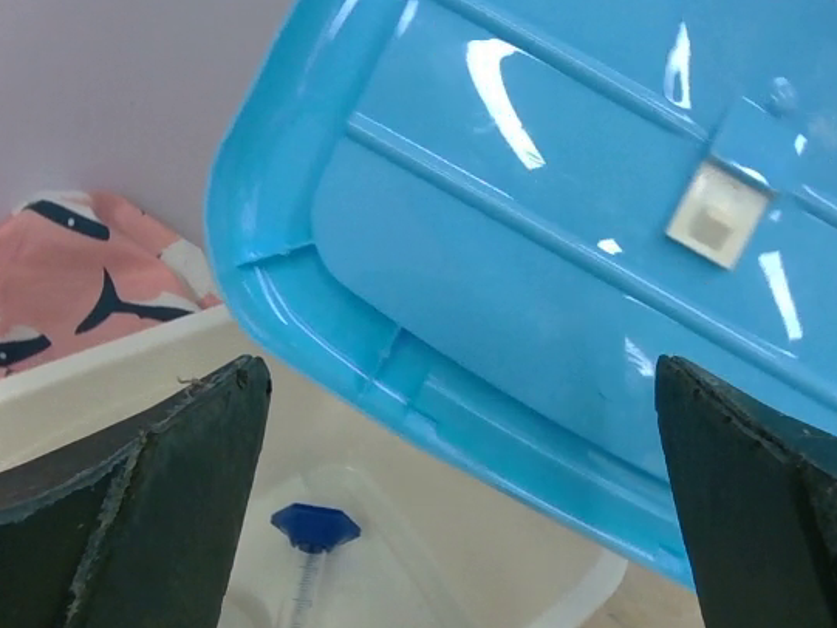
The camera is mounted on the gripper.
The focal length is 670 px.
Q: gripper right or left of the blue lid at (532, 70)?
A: Left.
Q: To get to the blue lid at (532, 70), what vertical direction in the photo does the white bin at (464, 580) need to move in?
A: Up.
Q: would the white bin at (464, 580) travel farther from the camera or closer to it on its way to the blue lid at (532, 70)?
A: Closer.
